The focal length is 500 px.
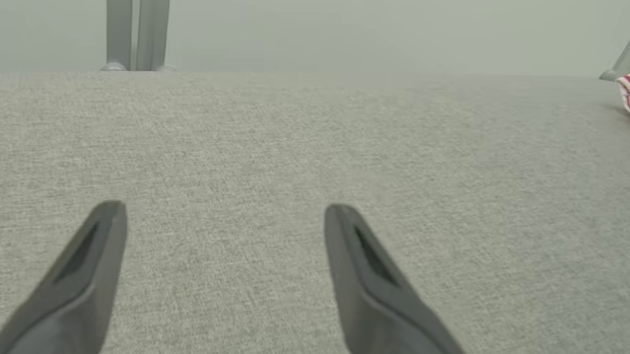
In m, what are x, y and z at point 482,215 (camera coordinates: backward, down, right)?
(-0.274, 0.020, 0.083)

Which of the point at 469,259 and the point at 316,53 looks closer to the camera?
the point at 469,259

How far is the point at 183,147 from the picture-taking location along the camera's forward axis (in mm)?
257

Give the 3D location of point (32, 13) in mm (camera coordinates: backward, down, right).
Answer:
(-554, -203, -341)

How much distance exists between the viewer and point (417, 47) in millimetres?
860

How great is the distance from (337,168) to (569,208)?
13.2cm

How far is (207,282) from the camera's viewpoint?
0.184m

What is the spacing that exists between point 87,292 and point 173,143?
0.629ft

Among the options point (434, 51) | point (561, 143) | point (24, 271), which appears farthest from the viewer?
point (434, 51)

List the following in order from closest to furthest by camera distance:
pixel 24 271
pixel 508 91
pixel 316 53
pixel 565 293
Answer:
pixel 24 271 → pixel 565 293 → pixel 508 91 → pixel 316 53

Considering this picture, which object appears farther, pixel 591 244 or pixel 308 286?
pixel 591 244

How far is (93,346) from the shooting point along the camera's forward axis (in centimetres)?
7.8

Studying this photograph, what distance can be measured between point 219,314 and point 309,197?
0.089m

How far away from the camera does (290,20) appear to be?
0.718 m

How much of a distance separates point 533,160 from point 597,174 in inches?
1.68

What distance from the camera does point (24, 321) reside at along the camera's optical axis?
0.216 feet

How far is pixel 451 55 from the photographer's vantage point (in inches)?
35.65

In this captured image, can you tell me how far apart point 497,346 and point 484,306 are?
0.062 ft

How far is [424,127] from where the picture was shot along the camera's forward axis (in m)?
0.354

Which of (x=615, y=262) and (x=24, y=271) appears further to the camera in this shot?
(x=615, y=262)

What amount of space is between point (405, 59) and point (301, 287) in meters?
0.723

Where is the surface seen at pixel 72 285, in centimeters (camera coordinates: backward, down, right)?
(-7.4, 1.8, -3.9)

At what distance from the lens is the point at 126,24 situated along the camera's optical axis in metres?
0.617
